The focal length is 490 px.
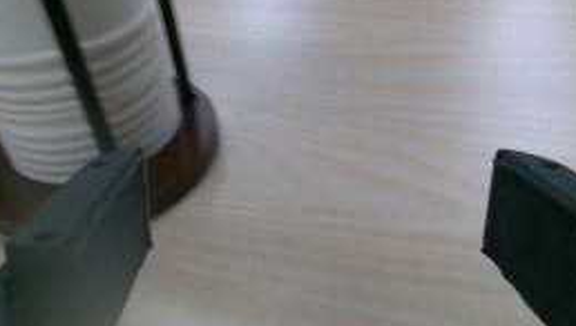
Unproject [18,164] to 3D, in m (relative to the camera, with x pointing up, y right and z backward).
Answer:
(0.000, -0.105, -0.186)

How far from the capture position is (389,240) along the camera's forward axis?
0.556 ft

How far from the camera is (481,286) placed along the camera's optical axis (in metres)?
0.153

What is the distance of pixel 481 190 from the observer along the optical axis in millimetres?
185

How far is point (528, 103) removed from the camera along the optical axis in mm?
228

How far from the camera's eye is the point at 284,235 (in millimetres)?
174

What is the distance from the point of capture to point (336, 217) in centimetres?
17.9

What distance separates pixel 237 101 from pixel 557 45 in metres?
0.178

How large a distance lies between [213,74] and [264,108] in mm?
47

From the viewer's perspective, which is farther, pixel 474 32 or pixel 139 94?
pixel 474 32

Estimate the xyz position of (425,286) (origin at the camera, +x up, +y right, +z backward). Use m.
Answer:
(-0.039, 0.043, -0.154)

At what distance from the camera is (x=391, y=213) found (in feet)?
0.588

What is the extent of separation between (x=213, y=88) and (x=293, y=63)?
48 mm

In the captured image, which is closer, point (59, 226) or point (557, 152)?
point (59, 226)

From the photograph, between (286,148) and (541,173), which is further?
(286,148)

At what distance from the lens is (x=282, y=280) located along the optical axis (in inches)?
6.28

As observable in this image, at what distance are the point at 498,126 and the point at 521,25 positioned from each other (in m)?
0.108
